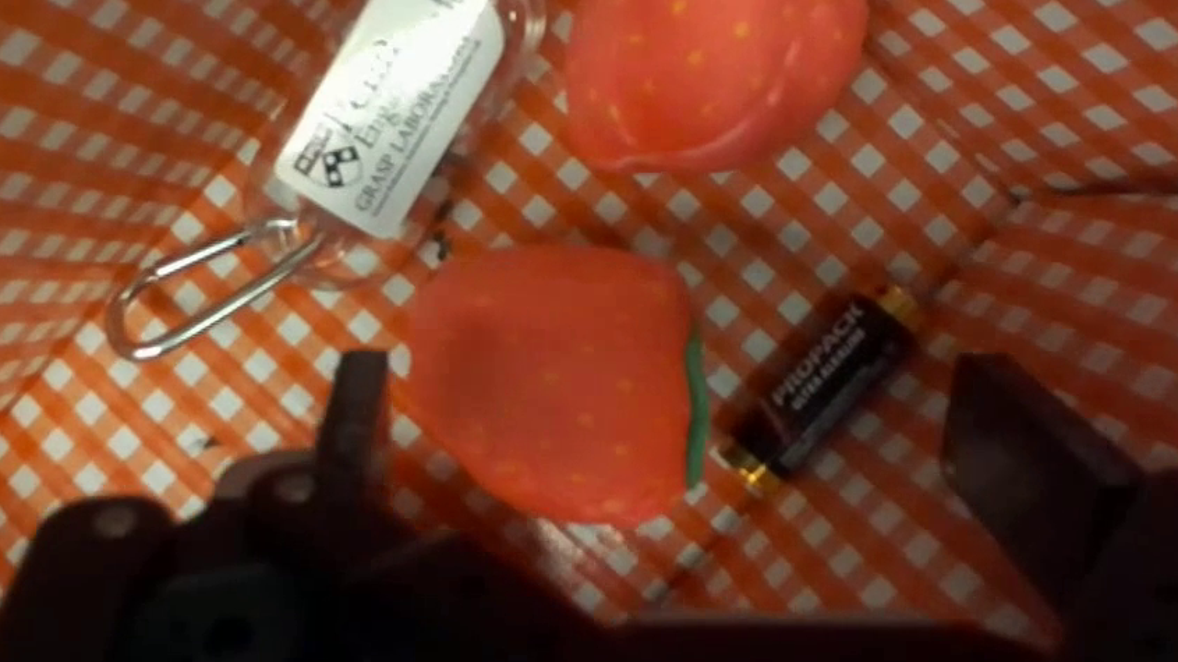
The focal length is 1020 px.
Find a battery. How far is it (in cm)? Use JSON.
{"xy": [859, 346], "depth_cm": 19.8}
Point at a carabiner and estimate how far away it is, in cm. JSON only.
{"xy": [141, 350], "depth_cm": 20.3}
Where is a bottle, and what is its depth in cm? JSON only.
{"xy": [345, 190], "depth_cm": 19.5}
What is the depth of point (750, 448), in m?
0.200
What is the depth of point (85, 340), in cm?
21.6
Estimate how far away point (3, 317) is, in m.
0.189
